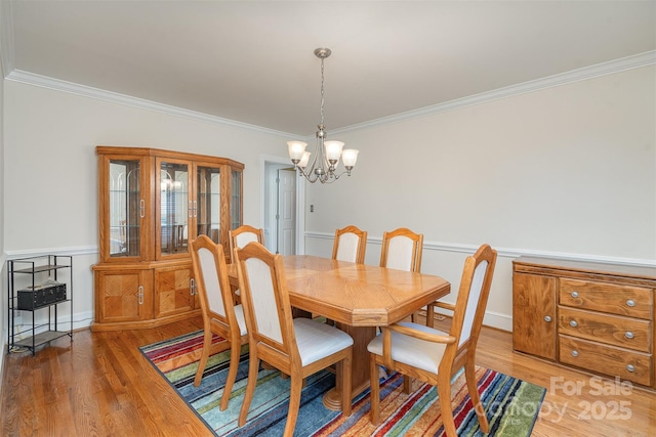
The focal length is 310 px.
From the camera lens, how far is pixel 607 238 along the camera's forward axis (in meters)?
2.55

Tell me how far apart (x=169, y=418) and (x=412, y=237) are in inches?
86.4

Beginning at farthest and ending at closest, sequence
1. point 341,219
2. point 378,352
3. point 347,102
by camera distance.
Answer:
1. point 341,219
2. point 347,102
3. point 378,352

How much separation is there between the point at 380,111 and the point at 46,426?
384cm

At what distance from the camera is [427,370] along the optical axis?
1.56 metres

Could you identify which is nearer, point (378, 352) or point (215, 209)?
point (378, 352)

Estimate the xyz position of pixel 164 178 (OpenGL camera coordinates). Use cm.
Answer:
(-174, 42, -326)

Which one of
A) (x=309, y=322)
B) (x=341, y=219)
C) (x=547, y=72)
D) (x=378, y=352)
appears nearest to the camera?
(x=378, y=352)

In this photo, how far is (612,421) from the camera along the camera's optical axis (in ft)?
5.97

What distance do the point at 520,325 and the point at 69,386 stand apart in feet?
11.3

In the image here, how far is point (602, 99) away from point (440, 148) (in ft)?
4.61

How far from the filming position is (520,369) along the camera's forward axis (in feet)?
7.79

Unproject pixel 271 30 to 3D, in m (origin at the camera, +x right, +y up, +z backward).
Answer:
(-0.38, 1.25, -2.04)

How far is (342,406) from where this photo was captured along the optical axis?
6.12 feet

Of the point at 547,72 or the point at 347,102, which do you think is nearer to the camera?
the point at 547,72

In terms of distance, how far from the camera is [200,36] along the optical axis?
2.11 meters

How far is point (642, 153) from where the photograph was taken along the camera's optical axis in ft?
7.92

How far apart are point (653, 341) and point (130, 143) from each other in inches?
189

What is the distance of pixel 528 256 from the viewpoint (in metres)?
2.91

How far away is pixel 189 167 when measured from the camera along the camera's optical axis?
3.38 m

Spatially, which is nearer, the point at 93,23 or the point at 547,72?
the point at 93,23

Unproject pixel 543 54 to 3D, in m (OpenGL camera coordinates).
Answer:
(1.65, 1.25, -2.35)

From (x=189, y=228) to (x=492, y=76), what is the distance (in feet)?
11.1
